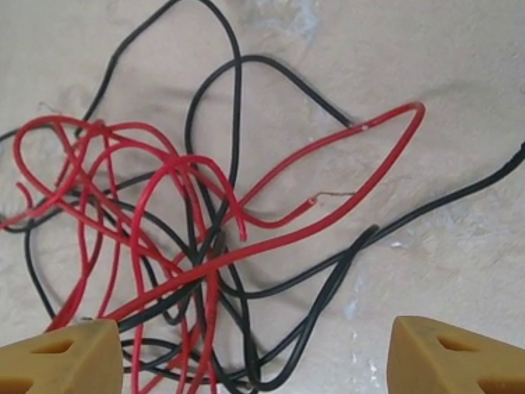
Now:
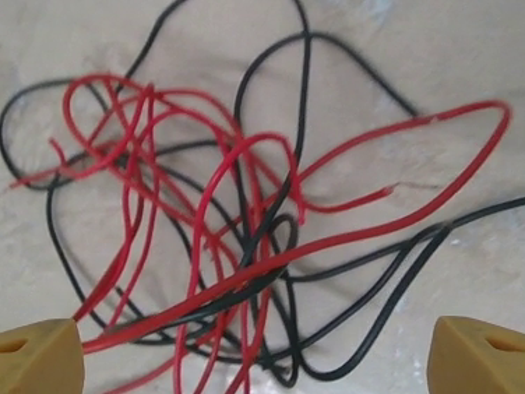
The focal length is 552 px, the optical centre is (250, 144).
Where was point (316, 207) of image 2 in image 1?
[262, 222]
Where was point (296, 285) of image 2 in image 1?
[252, 301]
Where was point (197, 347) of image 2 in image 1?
[169, 370]
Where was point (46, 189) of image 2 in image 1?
[24, 230]
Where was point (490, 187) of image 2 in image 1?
[425, 187]
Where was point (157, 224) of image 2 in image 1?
[122, 256]
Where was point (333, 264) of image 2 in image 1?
[286, 277]
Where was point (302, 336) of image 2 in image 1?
[264, 349]
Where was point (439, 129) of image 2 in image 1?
[371, 135]
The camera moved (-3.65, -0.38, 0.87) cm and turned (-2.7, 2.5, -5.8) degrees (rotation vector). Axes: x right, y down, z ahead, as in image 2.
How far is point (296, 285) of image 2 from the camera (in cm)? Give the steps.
Match in image 1: (252, 301)
Lens distortion: small
Without the rotation = (252, 301) rotated by (2.7, -2.5, 5.8) degrees = (214, 272)
Shift in x = 214 - 296 = -82 px
Pixels from centre = 214 - 250 = -36 px
Depth = (focal length * move right - pixels from centre * move ahead) / shift = (552 * (-3.65) - (-36) * 0.87) / (-82) = (-2014.8 - (-31.32)) / (-82) = -1983.48 / (-82) = 24.2 cm
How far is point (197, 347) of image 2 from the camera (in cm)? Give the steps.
Match in image 1: (169, 370)
Lens distortion: small
Without the rotation = (169, 370) rotated by (2.7, -2.5, 5.8) degrees = (125, 332)
Shift in x = 125 - 197 = -72 px
Pixels from centre = 125 - 250 = -125 px
Depth = (focal length * move right - pixels from centre * move ahead) / shift = (552 * (-3.65) - (-125) * 0.87) / (-72) = (-2014.8 - (-108.75)) / (-72) = -1906.05 / (-72) = 26.5 cm
